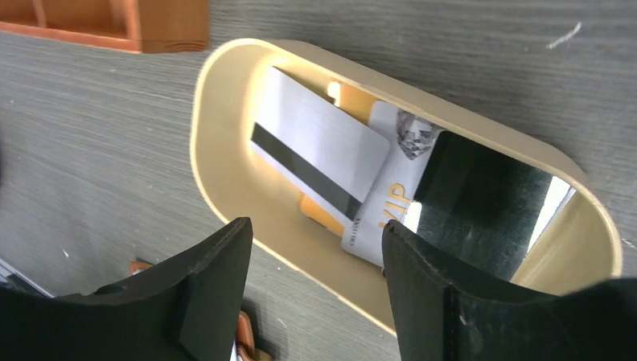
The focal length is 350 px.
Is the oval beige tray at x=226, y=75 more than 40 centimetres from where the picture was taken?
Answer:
no
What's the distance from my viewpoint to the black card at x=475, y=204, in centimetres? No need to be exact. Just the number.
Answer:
15
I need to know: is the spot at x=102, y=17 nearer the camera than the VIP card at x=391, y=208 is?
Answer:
no
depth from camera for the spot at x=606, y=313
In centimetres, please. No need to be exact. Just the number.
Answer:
4
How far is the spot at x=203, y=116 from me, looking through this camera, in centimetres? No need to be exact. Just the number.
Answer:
18
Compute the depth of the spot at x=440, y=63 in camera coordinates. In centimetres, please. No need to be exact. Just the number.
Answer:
15
